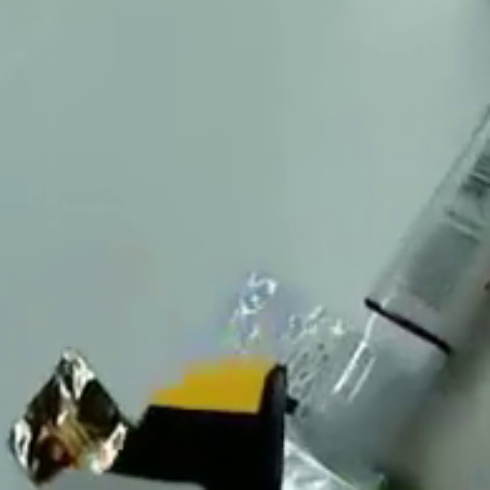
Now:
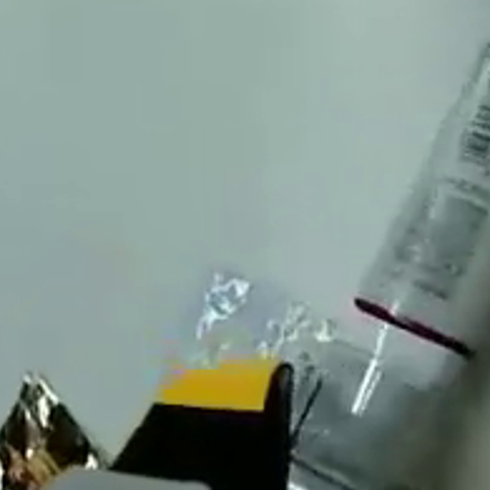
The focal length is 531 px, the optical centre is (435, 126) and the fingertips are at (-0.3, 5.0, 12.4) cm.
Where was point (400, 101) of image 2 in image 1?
[413, 143]
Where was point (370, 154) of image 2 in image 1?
[384, 186]
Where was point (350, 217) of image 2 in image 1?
[363, 236]
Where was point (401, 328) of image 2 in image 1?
[402, 326]
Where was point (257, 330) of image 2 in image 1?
[280, 324]
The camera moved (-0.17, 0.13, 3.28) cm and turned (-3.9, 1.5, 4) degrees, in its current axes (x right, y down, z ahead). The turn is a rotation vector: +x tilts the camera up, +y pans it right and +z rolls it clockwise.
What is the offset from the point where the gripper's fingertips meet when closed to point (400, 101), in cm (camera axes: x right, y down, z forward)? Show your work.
Match in image 1: (413, 143)
Lens distortion: small
With the camera's turn undone = (413, 143) rotated by (3.9, -1.5, -4) degrees = (399, 109)
Disparity in y = 109 - 101 = 8 px, too small to triangulate
Estimated depth ≈ 17.4 cm
Right of the camera = (x - centre x) × depth / focal length = (400 - 435) × 17.4 / 531 = -1.1 cm
Down from the camera = (y - centre y) × depth / focal length = (101 - 126) × 17.4 / 531 = -0.8 cm
Offset = (right, down, depth) - fingertips = (-1.1, -0.8, 17.4) - (-0.3, 5.0, 12.4) = (-0.8, -5.8, 5.0) cm
Between the fingers? no
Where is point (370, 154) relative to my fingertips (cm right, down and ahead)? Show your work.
Match in image 1: (384, 186)
Lens distortion: small
With the camera's turn undone = (384, 186) rotated by (3.9, -1.5, -4) degrees = (373, 154)
Disparity in x = 373 - 370 = 3 px, too small to triangulate
Estimated depth ≈ 16.5 cm
Right of the camera = (x - centre x) × depth / focal length = (370 - 435) × 16.5 / 531 = -2.0 cm
Down from the camera = (y - centre y) × depth / focal length = (154 - 126) × 16.5 / 531 = 0.9 cm
Offset = (right, down, depth) - fingertips = (-2.0, 0.9, 16.5) - (-0.3, 5.0, 12.4) = (-1.7, -4.1, 4.1) cm
Between the fingers? no
